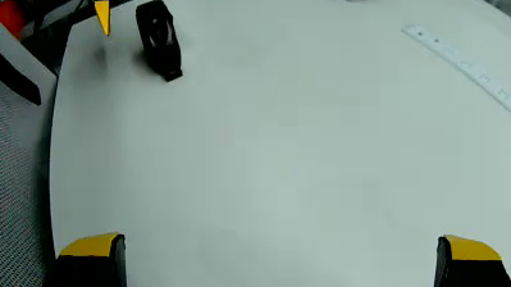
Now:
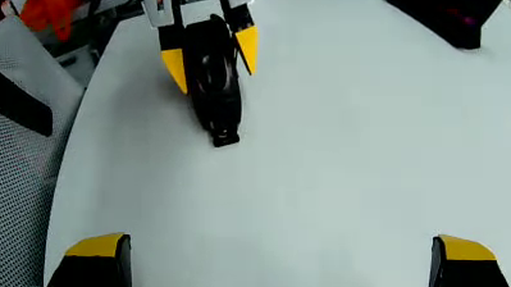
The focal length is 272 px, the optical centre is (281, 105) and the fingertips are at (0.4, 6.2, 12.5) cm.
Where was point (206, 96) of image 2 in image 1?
[156, 48]
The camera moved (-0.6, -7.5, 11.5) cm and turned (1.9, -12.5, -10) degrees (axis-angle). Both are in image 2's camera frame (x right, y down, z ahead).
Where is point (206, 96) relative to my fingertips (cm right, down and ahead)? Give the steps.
Match in image 1: (156, 48)
Lens distortion: too large to triangulate
Depth by eye ~ 23.3 cm
Right of the camera = (x - centre x) * depth / focal length = (206 - 281) * 23.3 / 272 = -6.4 cm
Down from the camera = (y - centre y) * depth / focal length = (96 - 105) * 23.3 / 272 = -0.8 cm
From the fingertips = (right, down, depth) - fingertips = (-6.4, -0.8, 23.3) - (0.4, 6.2, 12.5) = (-6.8, -7.0, 10.8) cm
Between the fingers? no
